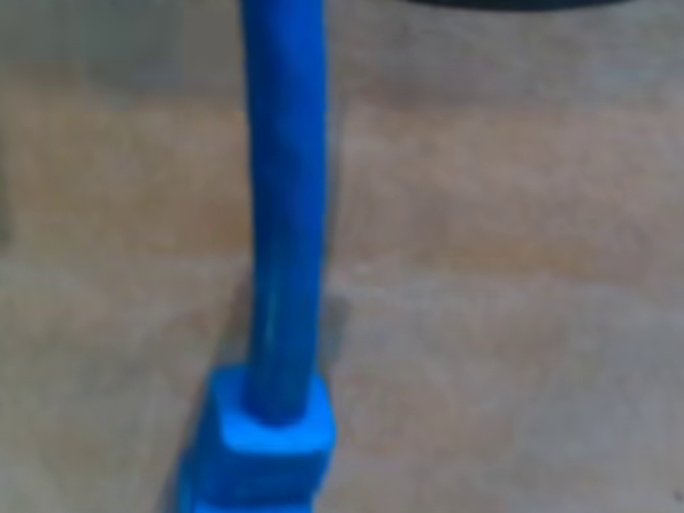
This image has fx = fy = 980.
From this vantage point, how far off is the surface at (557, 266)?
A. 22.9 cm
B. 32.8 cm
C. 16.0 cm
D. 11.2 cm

D.

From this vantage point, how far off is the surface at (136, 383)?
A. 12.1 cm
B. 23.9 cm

A.

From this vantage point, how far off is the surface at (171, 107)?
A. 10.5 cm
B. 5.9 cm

A.

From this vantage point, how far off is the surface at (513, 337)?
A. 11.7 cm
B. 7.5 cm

A.

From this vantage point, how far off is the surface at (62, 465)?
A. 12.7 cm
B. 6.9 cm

A.

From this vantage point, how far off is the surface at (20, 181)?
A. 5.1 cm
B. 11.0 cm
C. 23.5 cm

B.

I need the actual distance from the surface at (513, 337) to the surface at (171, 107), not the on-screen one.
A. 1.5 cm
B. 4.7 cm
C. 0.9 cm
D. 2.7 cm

B.

